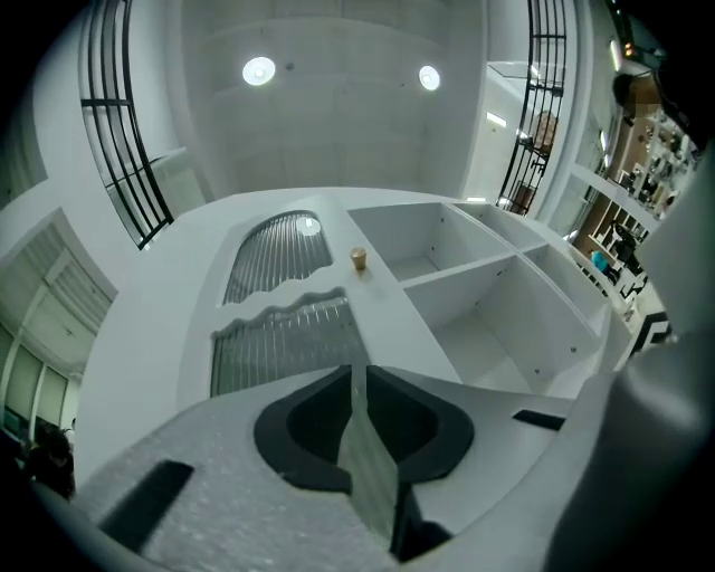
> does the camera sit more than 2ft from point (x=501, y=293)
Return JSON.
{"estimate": false}
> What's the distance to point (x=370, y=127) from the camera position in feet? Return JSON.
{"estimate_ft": 10.0}
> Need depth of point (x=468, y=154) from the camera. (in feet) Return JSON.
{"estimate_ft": 9.9}
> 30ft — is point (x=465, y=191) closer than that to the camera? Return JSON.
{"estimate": true}
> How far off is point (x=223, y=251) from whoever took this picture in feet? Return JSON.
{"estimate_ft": 1.0}
